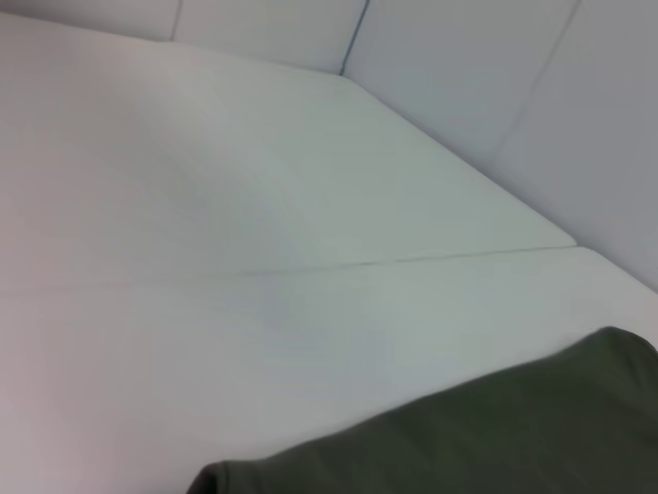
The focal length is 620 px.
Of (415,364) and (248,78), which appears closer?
(415,364)

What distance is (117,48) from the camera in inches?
34.11

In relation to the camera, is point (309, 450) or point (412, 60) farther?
point (412, 60)

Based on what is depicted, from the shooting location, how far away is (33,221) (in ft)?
1.504

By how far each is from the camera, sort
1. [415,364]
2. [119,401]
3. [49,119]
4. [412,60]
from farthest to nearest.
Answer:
[412,60] > [49,119] > [415,364] > [119,401]

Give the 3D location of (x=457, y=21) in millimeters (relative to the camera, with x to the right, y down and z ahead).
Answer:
(224, -382, 1051)

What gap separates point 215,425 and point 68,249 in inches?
7.01

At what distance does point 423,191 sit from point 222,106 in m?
0.290

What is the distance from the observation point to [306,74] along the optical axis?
1.153 m

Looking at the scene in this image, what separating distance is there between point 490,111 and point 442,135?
0.098m

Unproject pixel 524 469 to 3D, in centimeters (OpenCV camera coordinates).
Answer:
(13.4, 14.5, 41.9)

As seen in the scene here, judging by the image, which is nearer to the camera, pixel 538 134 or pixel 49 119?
pixel 49 119

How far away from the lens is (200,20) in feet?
3.242

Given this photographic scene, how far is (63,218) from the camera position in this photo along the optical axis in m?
0.475

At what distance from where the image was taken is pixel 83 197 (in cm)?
51.1

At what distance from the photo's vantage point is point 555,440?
1.516 feet

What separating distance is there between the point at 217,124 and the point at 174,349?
43.0 cm

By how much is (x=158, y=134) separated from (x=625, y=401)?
1.701ft

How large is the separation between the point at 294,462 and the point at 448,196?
59.1 cm

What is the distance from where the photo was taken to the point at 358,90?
119.9 cm

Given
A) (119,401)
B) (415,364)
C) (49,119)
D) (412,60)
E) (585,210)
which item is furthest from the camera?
(412,60)

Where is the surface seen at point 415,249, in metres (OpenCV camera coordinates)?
(0.101, -0.001, 0.673)

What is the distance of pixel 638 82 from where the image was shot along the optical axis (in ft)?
2.808
